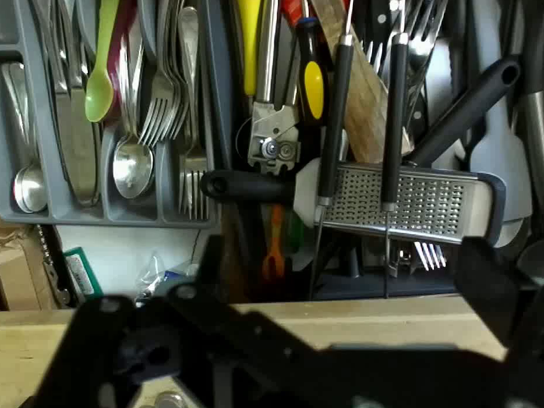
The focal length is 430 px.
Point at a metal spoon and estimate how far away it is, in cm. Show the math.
Pixel: (133, 169)
Opposite edges: (133, 23), (133, 198)
Span in the image = 198 - 23 = 175 px
Physical span: about 17.6 cm
Depth = focal length * physical span / span in the image = 430 * 17.6 / 175 = 43.2 cm
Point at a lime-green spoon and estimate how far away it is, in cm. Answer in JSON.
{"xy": [100, 91], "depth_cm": 44.2}
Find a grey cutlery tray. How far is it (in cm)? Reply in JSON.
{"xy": [77, 215], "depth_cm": 48.2}
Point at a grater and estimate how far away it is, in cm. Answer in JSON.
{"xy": [409, 199], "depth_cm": 37.5}
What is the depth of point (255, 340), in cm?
8.9
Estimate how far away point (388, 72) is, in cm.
38.4
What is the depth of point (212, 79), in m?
0.404
